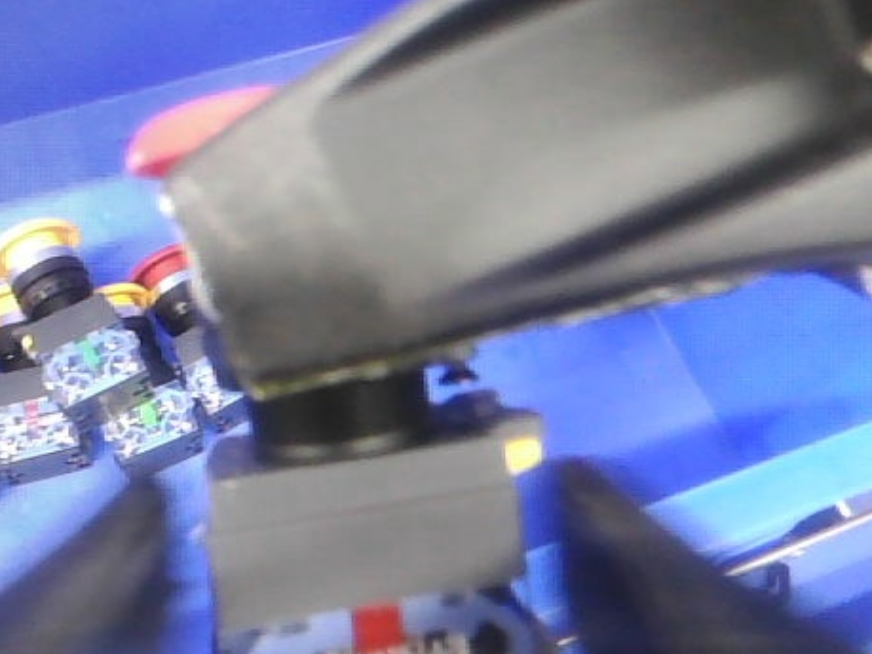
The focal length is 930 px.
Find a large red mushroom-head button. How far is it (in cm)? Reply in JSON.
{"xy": [173, 134], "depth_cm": 10.3}
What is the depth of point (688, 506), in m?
0.235
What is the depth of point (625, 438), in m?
0.403
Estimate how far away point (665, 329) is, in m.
0.425
